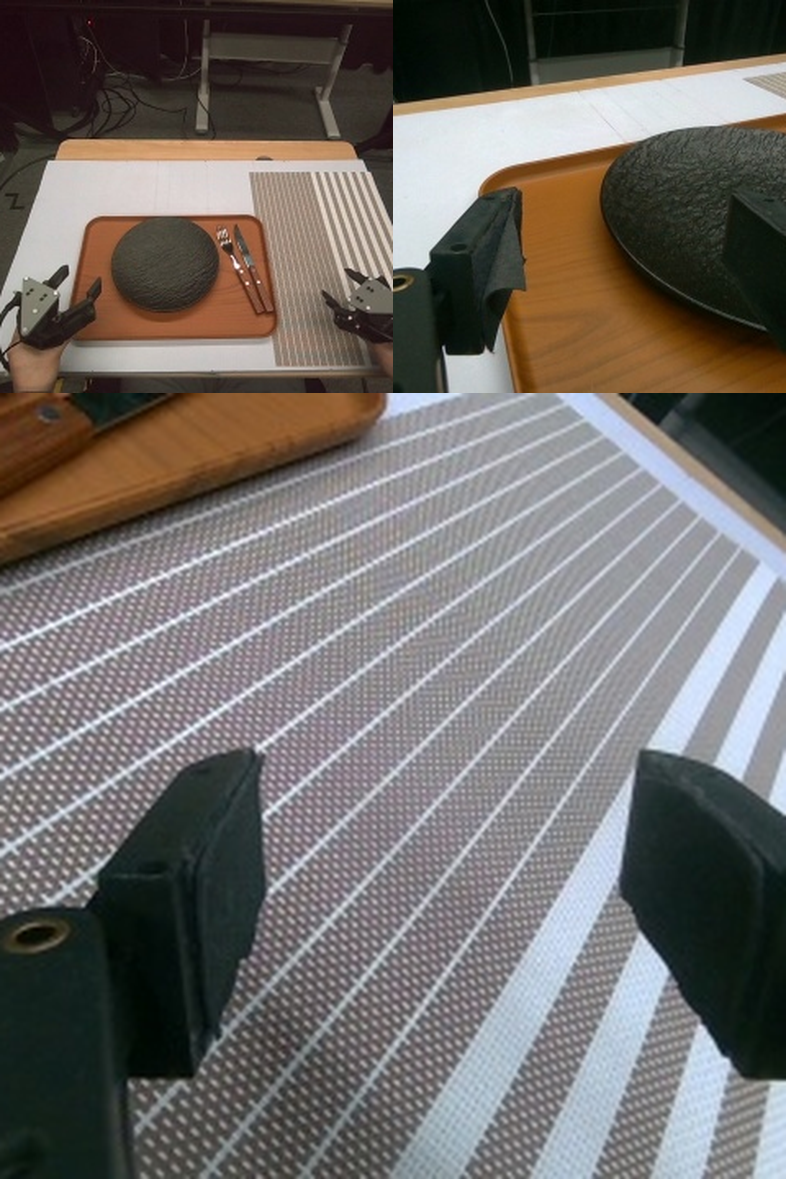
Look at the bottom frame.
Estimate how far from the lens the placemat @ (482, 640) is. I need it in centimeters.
22.1

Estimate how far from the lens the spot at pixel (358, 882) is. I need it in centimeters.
15.4

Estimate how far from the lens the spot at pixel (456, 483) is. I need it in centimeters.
26.8

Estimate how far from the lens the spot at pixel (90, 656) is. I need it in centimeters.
15.7

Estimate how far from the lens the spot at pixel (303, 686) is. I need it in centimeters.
17.8

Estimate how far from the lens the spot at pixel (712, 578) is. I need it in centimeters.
31.8

